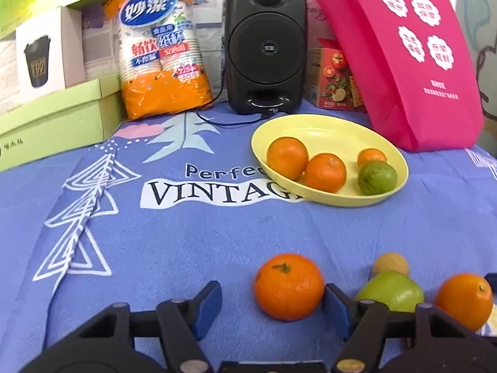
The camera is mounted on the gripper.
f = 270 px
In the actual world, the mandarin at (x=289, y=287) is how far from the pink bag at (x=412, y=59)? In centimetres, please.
About 41.3 cm

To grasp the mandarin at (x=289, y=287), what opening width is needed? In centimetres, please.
About 3.7 cm

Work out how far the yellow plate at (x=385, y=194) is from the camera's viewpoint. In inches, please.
About 9.2 in

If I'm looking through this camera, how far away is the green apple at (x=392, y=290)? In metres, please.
About 0.123 m

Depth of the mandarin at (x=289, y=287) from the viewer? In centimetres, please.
About 12.9 cm

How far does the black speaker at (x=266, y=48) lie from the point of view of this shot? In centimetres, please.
About 33.1 cm

